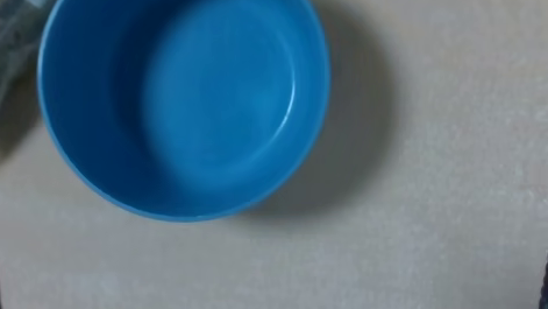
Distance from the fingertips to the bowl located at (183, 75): 218 mm.
